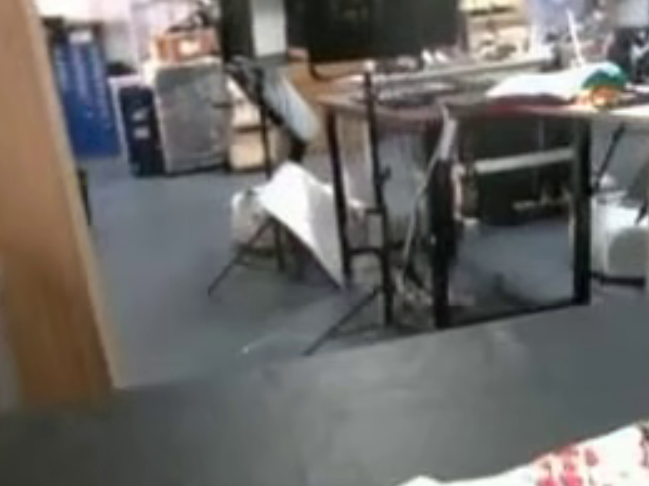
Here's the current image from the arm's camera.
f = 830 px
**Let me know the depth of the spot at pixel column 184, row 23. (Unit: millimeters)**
about 6877 millimeters

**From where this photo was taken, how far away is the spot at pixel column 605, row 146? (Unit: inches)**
about 141.7 inches

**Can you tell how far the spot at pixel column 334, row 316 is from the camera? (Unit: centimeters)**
about 302.6 centimeters

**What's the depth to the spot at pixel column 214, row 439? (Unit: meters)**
about 0.555 meters

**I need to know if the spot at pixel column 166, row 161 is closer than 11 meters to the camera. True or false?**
true

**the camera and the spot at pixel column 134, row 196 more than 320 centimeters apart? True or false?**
true

